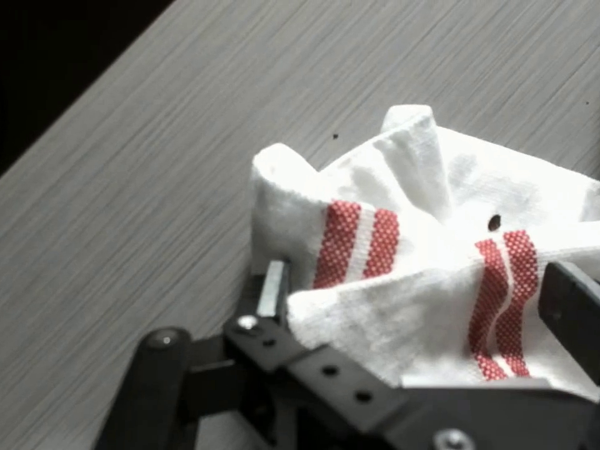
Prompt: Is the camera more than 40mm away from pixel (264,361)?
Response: yes

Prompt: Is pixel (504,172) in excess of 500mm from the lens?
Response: no

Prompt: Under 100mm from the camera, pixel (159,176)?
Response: no

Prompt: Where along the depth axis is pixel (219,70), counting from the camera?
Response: approx. 187mm

